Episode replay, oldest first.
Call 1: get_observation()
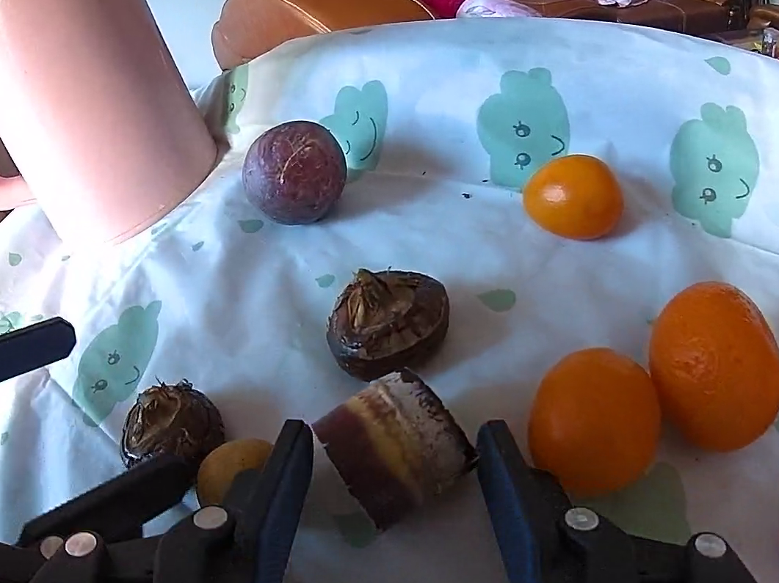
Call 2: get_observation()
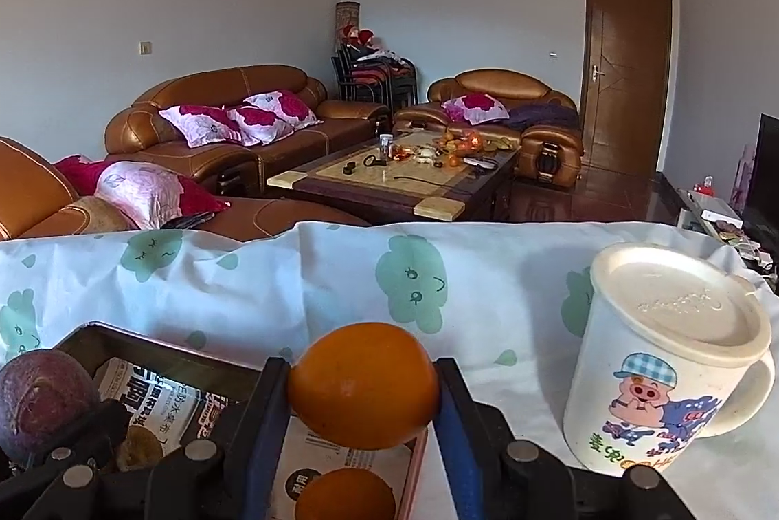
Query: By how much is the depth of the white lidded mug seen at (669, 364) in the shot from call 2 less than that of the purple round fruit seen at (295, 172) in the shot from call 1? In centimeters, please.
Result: 5.7 cm
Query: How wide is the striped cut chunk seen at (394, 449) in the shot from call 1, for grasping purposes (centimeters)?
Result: 3.0 cm
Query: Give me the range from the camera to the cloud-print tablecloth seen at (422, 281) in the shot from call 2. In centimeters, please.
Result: 25.6 cm
